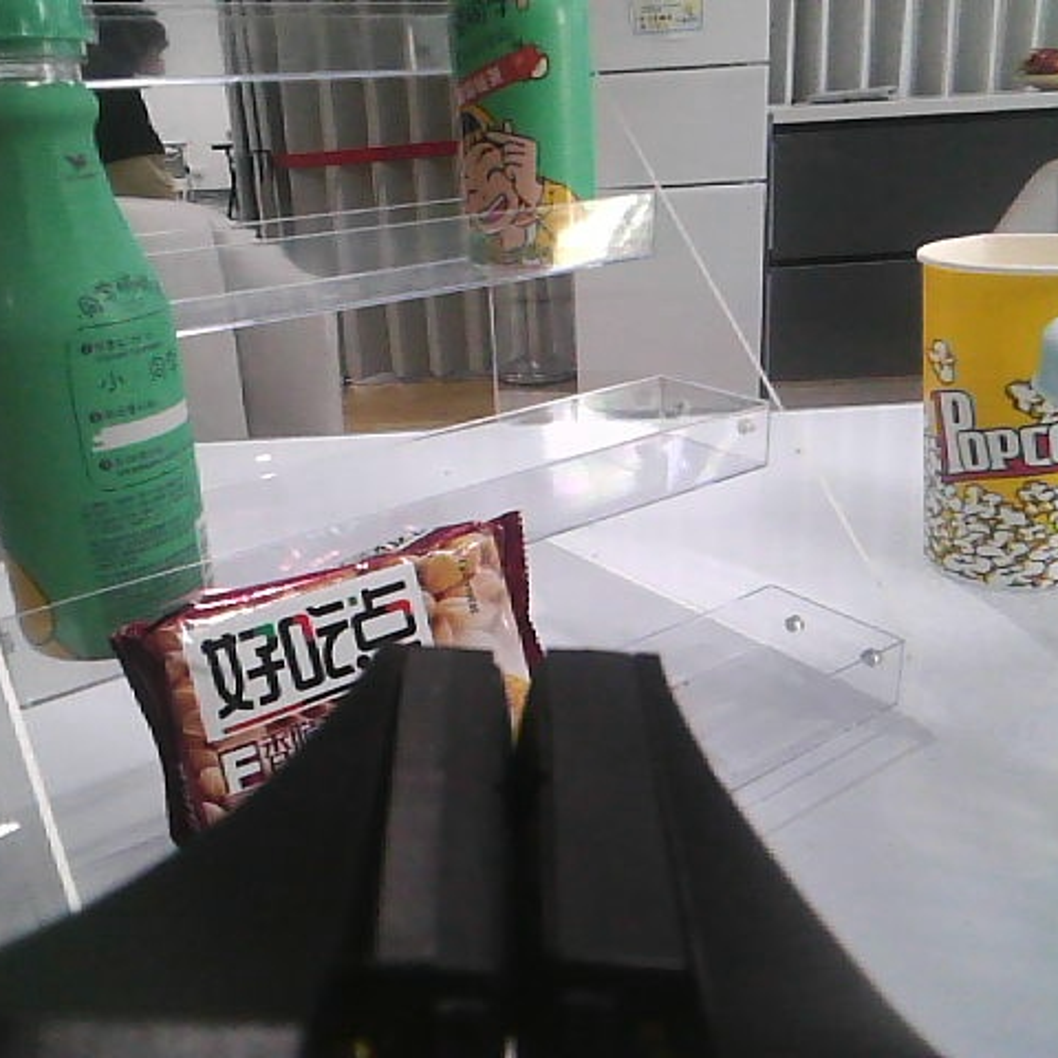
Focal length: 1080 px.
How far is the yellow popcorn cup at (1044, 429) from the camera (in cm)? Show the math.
True span ≈ 19.5 cm
Edges: (1044, 234), (1044, 585)
Span in the image = 585 - 234 = 351 px
Distance = focal length × true span / span in the image = 1080 × 19.5 / 351 = 60.0 cm
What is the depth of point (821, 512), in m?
0.717
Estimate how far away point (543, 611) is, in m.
0.604
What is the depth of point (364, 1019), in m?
0.071
